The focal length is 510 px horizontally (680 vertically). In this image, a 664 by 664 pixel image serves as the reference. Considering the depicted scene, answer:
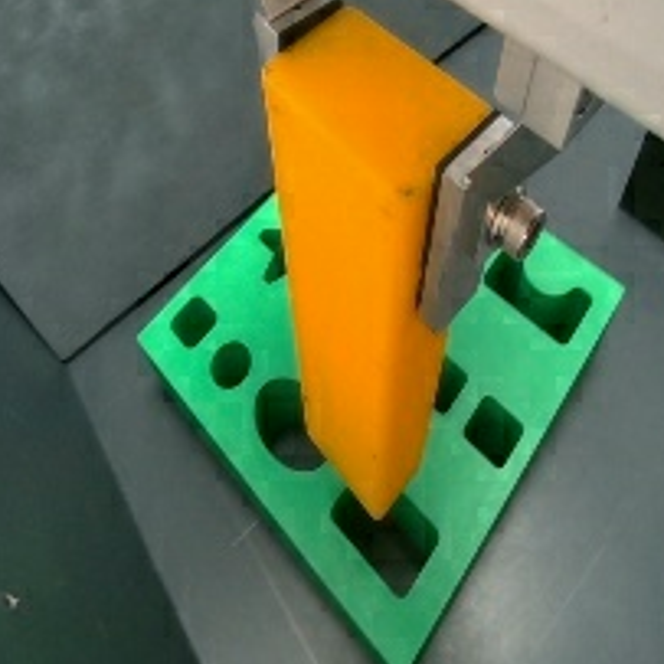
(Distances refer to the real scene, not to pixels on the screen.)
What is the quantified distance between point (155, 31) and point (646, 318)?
0.41m

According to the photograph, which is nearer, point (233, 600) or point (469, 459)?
point (469, 459)

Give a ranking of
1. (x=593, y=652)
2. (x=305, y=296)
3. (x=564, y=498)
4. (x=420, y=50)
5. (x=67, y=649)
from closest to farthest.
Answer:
(x=305, y=296)
(x=67, y=649)
(x=593, y=652)
(x=564, y=498)
(x=420, y=50)

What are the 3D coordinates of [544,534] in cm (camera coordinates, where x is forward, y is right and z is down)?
(31.5, 13.2, 9.4)

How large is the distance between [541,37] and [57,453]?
0.33 metres

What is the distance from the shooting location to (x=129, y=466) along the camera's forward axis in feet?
1.18

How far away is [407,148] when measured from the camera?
0.368 ft

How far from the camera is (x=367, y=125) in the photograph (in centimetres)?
11.6

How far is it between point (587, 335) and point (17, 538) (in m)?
0.32

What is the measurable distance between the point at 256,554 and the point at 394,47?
26.3 centimetres

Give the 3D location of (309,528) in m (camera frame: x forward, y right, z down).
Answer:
(0.280, -0.012, 0.080)

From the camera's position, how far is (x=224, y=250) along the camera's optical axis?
1.219ft

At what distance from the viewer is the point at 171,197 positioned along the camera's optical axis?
422 millimetres

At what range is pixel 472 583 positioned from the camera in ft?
1.01

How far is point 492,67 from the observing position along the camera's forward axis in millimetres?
511

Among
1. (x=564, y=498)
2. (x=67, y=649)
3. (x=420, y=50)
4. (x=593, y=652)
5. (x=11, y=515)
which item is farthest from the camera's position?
(x=420, y=50)

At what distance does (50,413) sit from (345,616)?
0.22 m

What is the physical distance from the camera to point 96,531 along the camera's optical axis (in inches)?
11.81

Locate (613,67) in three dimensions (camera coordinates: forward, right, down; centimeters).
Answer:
(6.7, 3.7, -2.6)

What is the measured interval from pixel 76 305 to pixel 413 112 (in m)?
0.36

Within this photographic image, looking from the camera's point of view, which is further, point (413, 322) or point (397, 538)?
point (397, 538)

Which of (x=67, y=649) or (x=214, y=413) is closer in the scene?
(x=67, y=649)

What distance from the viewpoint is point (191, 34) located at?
0.42 meters
